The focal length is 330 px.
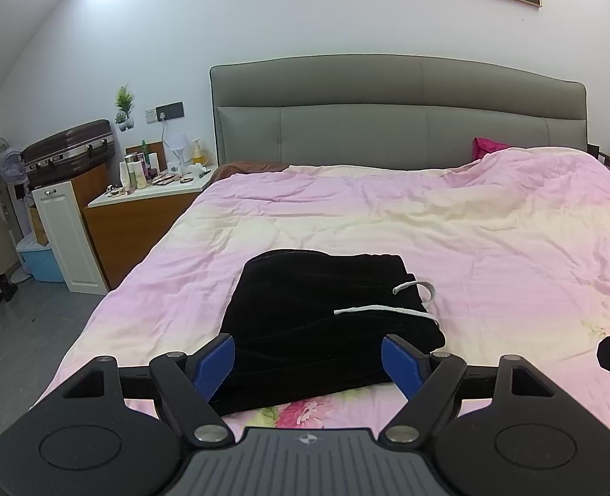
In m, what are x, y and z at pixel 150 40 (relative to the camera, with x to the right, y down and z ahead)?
(-0.870, -1.178, 1.401)

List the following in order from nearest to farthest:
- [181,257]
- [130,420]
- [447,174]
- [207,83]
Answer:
1. [130,420]
2. [181,257]
3. [447,174]
4. [207,83]

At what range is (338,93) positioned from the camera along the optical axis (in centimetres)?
134.1

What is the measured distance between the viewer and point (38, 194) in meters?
1.435

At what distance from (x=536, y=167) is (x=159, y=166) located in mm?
1808

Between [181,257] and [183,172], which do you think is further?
[183,172]

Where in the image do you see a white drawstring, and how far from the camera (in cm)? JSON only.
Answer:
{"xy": [394, 309], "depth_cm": 46.4}

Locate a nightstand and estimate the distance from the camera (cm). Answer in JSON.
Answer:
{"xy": [141, 219], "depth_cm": 141.6}

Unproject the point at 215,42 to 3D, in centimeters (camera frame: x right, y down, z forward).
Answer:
(-46.7, -107.6, 139.9)

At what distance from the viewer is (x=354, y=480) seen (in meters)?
0.046

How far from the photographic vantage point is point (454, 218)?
74.4cm

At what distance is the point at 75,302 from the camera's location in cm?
162.7

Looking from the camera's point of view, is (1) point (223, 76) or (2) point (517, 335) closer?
(2) point (517, 335)

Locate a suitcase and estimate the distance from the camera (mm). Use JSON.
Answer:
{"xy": [67, 145], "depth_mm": 1330}

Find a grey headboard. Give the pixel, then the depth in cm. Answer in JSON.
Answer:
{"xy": [394, 109], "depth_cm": 132.1}

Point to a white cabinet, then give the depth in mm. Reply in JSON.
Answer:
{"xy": [68, 237], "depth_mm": 1555}

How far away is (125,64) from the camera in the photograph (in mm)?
1464

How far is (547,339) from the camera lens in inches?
16.05

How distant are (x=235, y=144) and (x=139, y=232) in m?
0.634

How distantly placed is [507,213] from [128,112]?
6.358ft

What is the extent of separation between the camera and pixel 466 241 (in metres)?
0.670

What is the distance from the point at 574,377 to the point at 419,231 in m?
0.475
